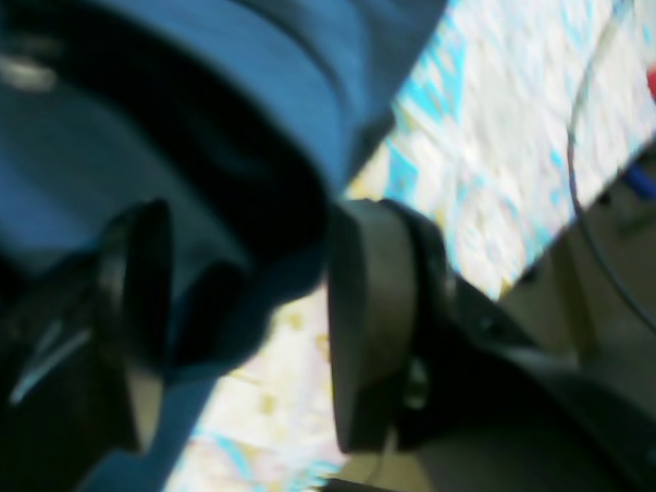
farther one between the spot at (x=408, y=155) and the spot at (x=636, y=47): spot at (x=636, y=47)
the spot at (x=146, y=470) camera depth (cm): 16.8
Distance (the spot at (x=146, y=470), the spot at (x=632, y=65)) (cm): 58.6
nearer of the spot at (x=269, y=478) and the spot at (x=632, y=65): spot at (x=269, y=478)
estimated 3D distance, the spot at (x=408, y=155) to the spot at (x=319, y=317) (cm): 10.6
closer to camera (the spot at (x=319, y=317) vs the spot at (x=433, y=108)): spot at (x=319, y=317)
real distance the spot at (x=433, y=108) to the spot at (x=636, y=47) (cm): 39.1
